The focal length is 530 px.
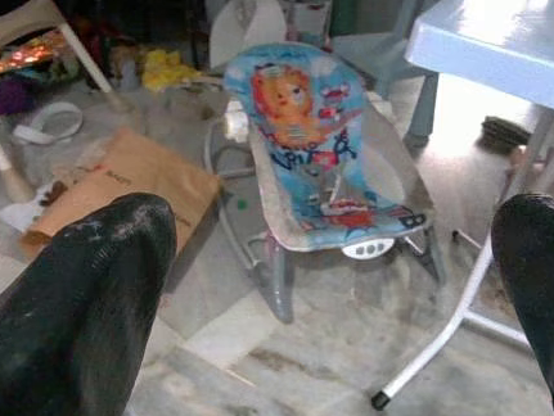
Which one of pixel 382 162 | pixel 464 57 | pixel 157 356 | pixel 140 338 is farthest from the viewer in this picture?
pixel 382 162

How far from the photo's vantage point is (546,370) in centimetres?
8.4

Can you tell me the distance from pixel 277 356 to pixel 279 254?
19.7cm

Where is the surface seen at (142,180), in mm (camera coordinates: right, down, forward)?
(-275, -57, 1138)

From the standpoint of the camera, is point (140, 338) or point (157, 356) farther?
point (157, 356)

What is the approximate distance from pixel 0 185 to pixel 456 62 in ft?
3.684

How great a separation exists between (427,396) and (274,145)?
0.618m

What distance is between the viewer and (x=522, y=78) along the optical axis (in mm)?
519

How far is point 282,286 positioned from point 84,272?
1.009 meters

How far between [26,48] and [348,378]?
1.184 metres

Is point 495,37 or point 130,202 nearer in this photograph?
point 130,202

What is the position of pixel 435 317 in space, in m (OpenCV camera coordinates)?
(0.349, 0.241, 1.191)

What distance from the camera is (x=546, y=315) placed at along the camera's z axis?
8.2 cm

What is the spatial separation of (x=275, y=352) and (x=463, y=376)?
378 mm

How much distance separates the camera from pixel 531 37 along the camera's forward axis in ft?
1.811

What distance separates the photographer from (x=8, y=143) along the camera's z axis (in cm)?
142.2

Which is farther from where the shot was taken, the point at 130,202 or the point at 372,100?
the point at 372,100

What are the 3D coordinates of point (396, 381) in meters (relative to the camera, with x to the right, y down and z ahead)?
(0.223, 0.323, 1.012)

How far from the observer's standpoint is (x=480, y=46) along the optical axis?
52.4 centimetres

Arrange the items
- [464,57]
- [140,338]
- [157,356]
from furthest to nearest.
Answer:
[157,356], [464,57], [140,338]

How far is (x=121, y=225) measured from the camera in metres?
0.083

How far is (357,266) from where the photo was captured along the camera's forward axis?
128.1 cm

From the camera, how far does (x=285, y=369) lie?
104.8 cm
